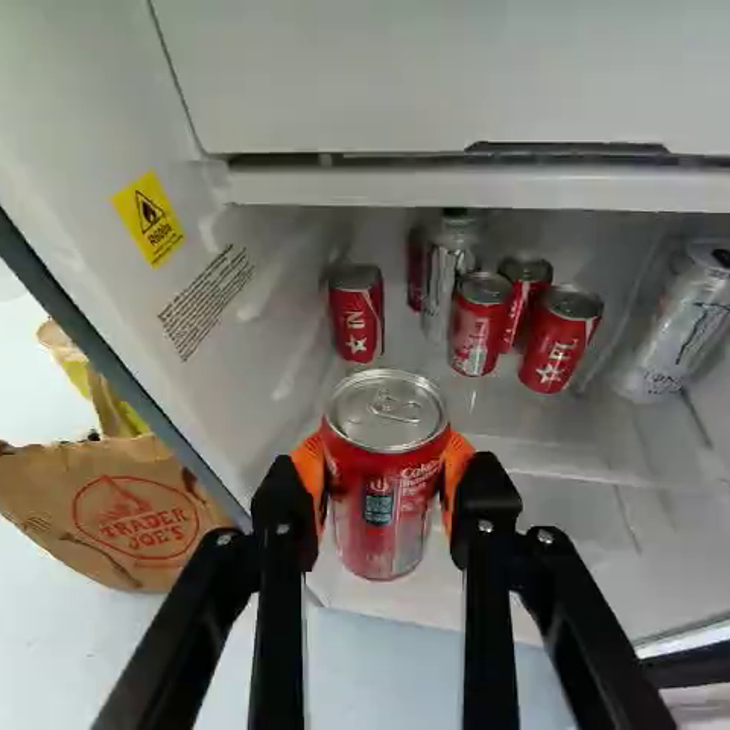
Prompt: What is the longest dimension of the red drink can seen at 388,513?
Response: 11.1 cm.

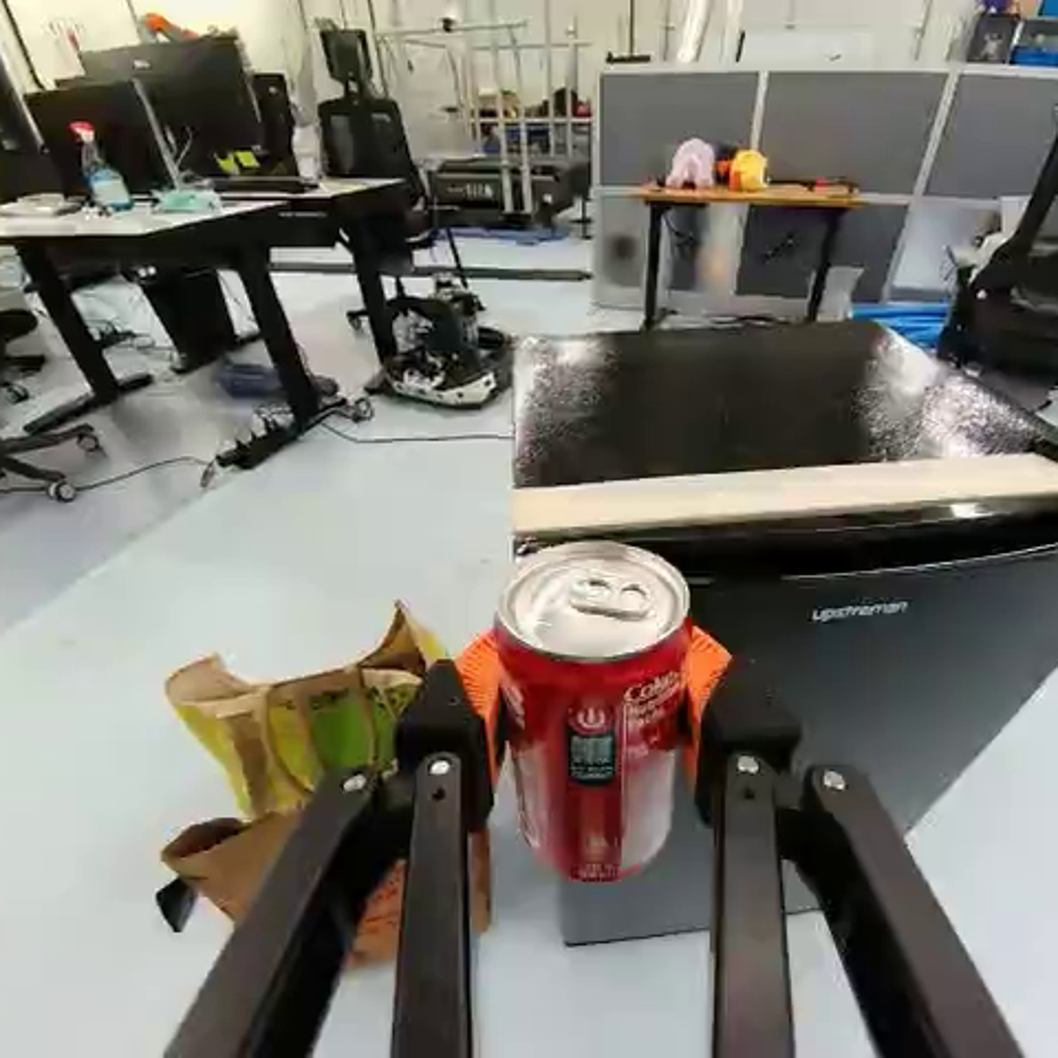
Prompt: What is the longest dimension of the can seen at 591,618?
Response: 11.8 cm.

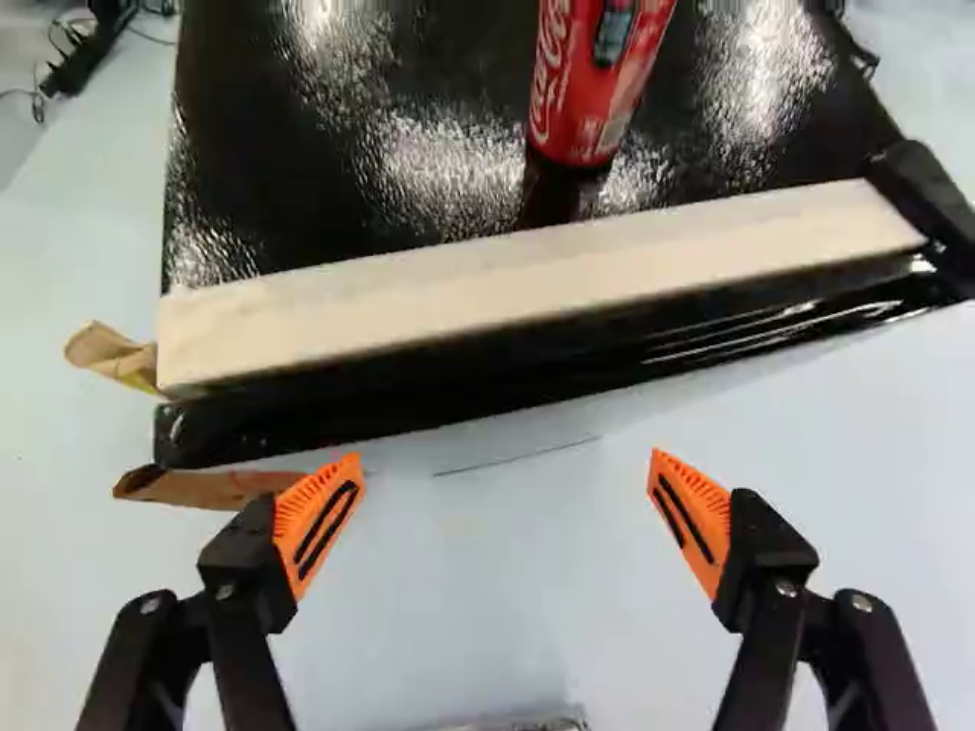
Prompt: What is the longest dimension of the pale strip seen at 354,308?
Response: 42.0 cm.

